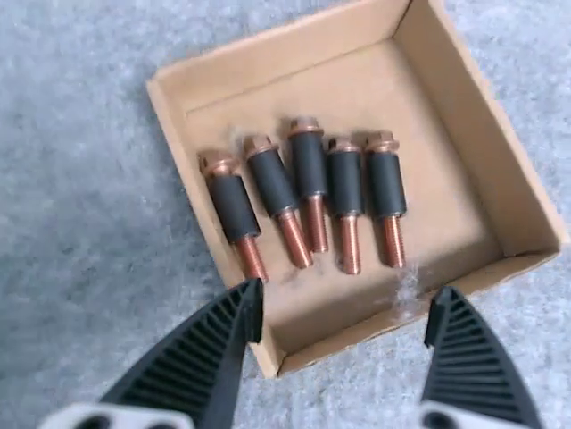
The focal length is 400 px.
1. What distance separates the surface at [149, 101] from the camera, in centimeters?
24.0 cm.
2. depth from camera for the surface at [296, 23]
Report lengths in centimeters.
21.1 cm.
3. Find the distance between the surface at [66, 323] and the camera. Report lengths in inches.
8.2 in.
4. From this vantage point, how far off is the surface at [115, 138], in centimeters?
23.3 cm.
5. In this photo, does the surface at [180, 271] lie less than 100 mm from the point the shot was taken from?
No.
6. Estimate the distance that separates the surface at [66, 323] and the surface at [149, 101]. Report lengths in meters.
0.130 m.
